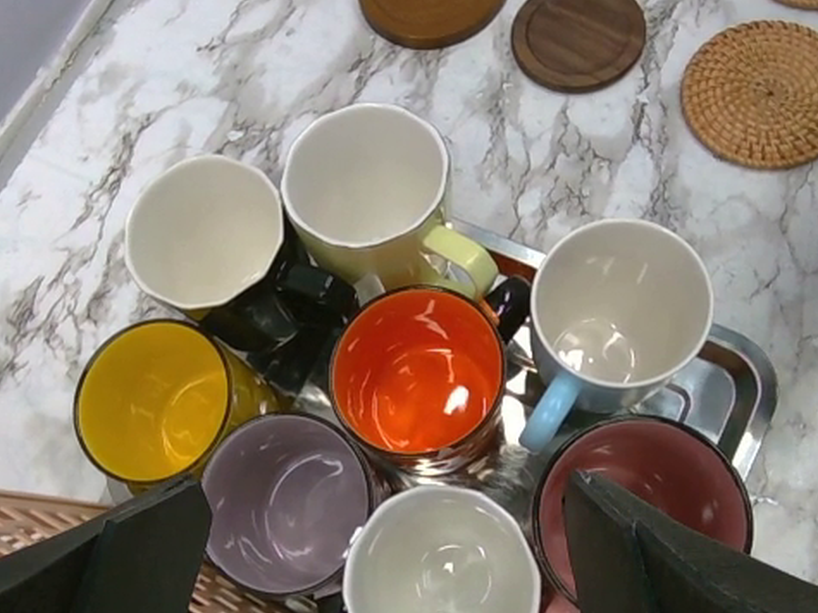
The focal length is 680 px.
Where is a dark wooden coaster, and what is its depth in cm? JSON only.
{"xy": [579, 33], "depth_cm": 45.5}
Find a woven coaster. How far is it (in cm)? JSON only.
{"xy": [772, 99], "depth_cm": 42.7}
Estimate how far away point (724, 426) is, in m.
0.389
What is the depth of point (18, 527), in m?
0.290
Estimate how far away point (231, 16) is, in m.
0.504
